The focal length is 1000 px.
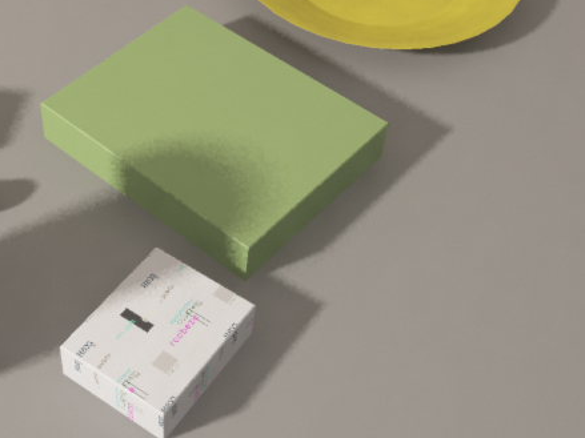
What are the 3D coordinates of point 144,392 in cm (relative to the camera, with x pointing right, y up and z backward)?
(-7.6, -8.9, -51.0)

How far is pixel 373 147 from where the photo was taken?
65.2 cm

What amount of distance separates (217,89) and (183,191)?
0.301 feet

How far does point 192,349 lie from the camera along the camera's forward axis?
1.739ft

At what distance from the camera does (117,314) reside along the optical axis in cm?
53.9

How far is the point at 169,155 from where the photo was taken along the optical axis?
0.613m

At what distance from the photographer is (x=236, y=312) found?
0.548 metres

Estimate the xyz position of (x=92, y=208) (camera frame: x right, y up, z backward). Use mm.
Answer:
(-126, 7, -622)

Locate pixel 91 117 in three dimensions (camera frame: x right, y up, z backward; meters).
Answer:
(-0.128, 0.064, -0.628)

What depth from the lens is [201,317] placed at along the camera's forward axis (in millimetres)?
544

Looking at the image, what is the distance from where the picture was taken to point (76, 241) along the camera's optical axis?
0.604 m

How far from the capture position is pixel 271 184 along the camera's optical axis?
606 mm

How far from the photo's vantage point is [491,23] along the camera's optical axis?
742 mm
